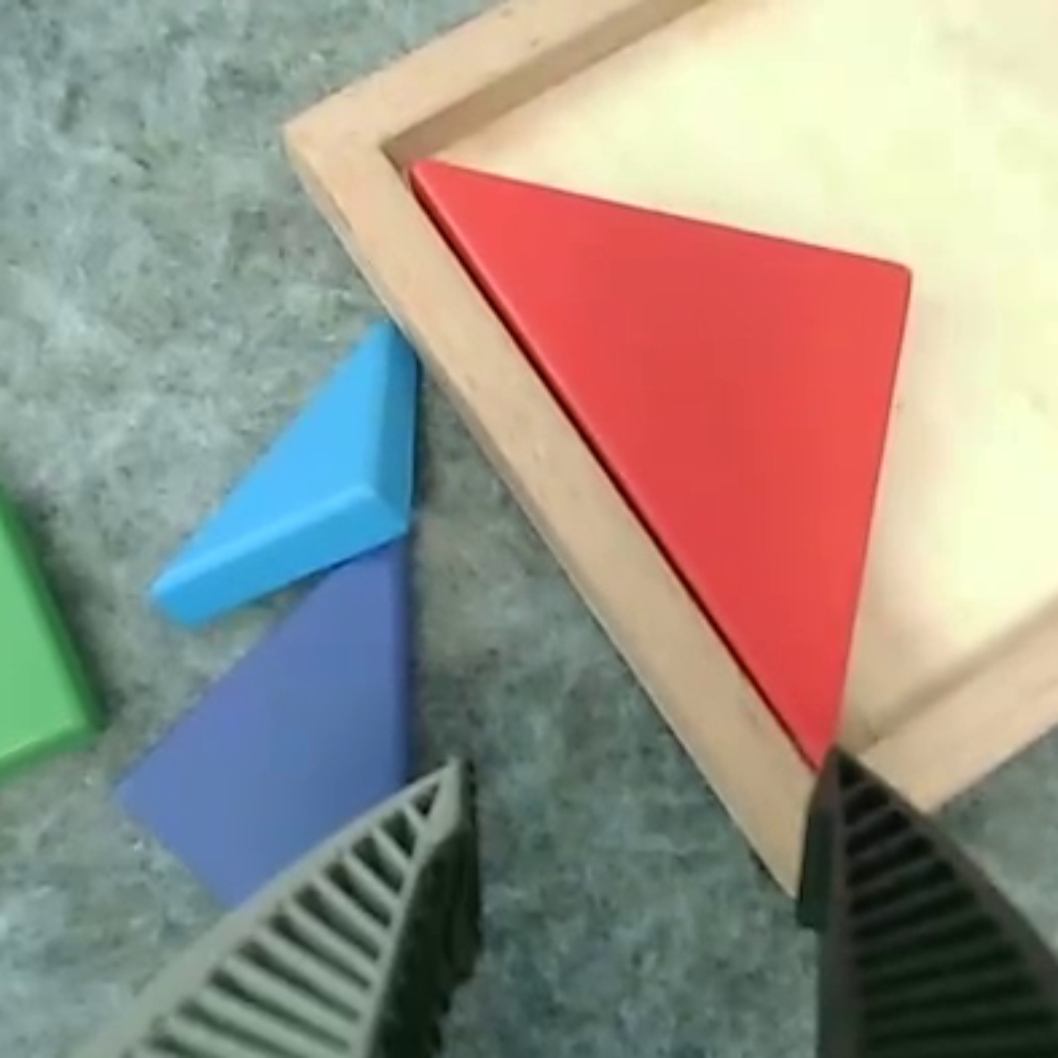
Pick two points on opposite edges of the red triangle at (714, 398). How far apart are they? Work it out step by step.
Physical size ≈ 5.0 cm
Edges: (608, 472), (904, 268)
Size in pixels = sqrt((904 - 608)^2 + (472 - 268)^2) = 359 px
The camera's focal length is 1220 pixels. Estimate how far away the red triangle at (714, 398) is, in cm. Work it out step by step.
Distance = focal length * physical size / size in pixels = 1220 * 5.0 / 359 = 17.0 cm
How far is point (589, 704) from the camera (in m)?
0.159
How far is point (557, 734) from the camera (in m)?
0.157
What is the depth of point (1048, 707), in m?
0.157
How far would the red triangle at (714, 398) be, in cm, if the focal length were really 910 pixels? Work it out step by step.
Distance = focal length * physical size / size in pixels = 910 * 5.0 / 359 = 12.7 cm
